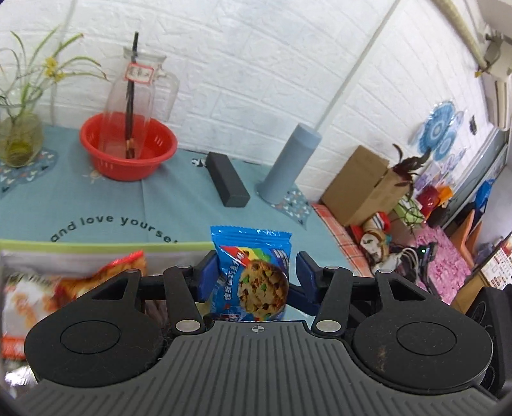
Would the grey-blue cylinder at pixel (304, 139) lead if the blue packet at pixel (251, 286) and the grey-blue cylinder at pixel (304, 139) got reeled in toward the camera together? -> No
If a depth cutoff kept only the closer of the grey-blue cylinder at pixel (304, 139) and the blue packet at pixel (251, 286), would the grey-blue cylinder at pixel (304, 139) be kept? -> No
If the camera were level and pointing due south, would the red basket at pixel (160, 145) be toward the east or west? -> East
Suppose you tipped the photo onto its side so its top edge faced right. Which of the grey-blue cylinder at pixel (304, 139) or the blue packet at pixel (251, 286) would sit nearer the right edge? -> The grey-blue cylinder
